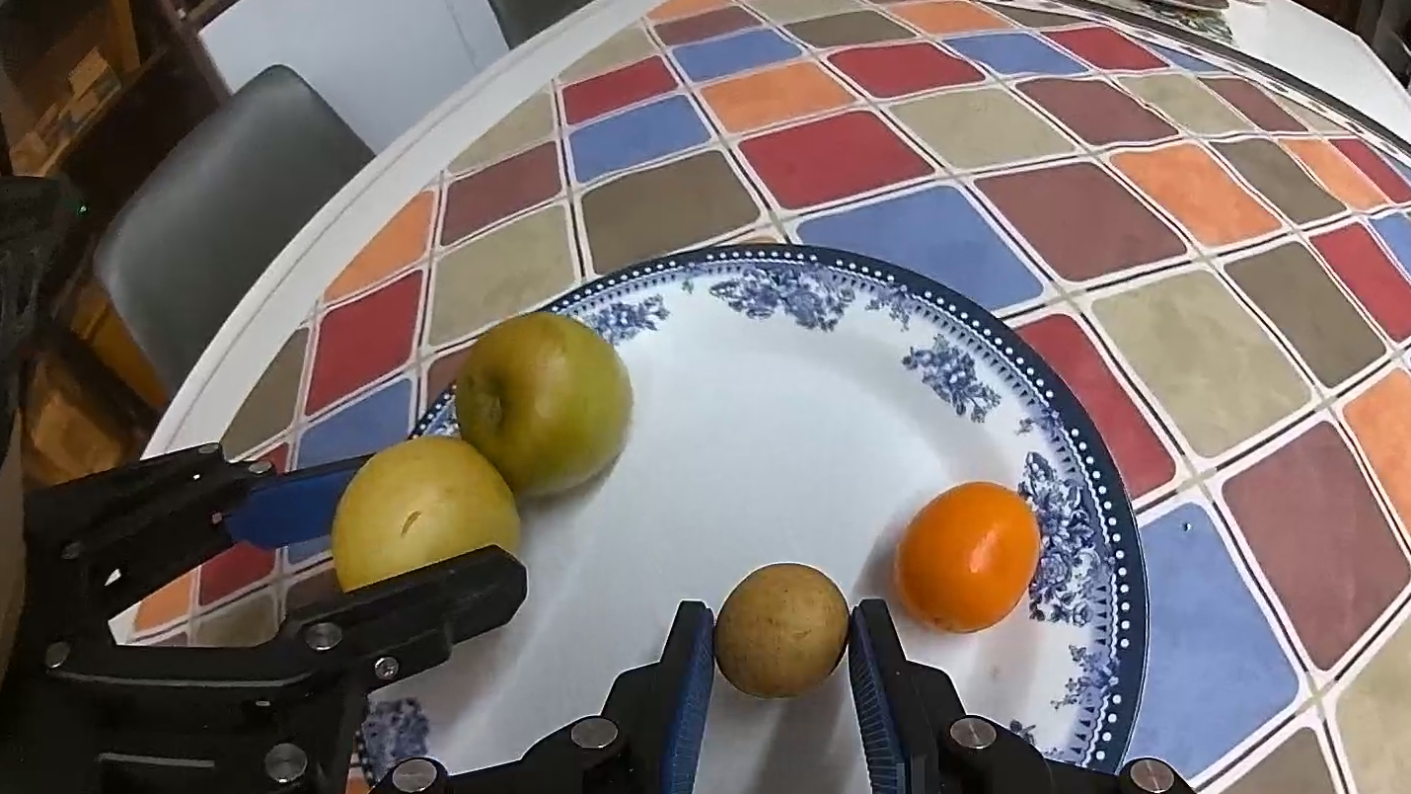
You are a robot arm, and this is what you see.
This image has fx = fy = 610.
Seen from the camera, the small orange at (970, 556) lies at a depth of 12.0 centimeters.
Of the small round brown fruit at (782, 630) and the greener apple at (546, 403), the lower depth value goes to the small round brown fruit.
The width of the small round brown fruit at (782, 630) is 2.5 centimeters.
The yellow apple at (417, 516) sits 11.5 centimeters from the camera.
